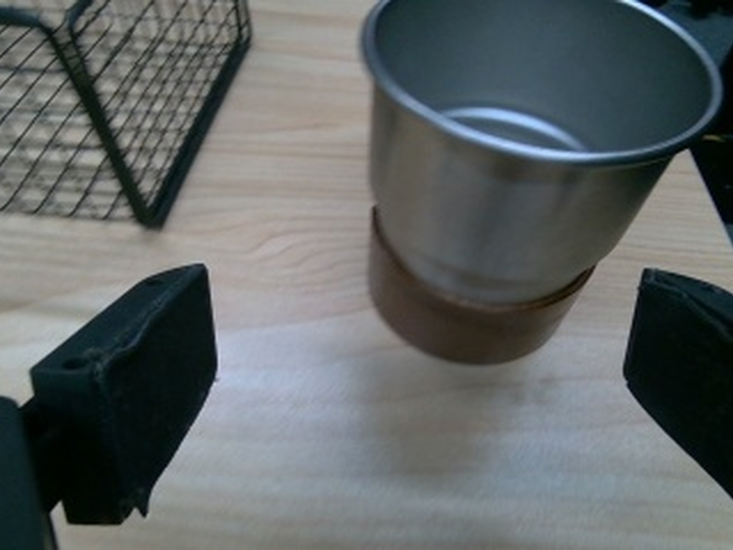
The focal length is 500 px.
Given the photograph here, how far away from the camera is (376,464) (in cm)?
13.5

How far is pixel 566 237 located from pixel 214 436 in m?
0.105

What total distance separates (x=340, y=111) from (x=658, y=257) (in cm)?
14.8

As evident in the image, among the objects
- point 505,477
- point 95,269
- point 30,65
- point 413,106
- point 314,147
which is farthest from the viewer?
point 30,65

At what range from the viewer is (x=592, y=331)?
0.162 m

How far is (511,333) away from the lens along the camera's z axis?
139 millimetres

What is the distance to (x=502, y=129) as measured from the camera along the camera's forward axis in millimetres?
154

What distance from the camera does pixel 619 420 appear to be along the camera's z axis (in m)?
0.143

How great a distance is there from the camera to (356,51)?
26.5cm

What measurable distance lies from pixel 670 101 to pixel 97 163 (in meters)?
0.202

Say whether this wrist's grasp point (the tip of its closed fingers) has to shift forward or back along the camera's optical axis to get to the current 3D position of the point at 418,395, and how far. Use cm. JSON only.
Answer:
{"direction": "forward", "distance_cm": 3.5}

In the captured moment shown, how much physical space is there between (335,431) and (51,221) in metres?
0.133

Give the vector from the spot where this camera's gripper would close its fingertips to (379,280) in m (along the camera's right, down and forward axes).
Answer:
(-0.007, -0.005, 0.040)

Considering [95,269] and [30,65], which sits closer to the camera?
[95,269]

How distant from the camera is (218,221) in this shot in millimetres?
187

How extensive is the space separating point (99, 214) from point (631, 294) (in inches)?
7.68

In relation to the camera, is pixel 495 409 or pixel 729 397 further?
pixel 495 409

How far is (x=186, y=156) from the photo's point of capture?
0.206m

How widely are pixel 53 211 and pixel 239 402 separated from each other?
0.109m

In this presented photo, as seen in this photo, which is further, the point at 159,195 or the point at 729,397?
the point at 159,195

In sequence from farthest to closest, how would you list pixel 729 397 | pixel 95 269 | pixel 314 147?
pixel 314 147 > pixel 95 269 > pixel 729 397

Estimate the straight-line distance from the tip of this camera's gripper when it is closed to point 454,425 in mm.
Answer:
49

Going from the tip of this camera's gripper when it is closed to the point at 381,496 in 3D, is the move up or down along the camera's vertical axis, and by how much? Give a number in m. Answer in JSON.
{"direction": "down", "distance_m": 0.051}

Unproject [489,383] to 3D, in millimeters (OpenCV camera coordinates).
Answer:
(37, 33, 150)

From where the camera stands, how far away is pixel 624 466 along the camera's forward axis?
0.444ft

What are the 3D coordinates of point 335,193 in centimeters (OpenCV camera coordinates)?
(-1.2, -3.2, 19.8)

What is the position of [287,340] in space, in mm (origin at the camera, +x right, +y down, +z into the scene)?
(-25, 21, 158)
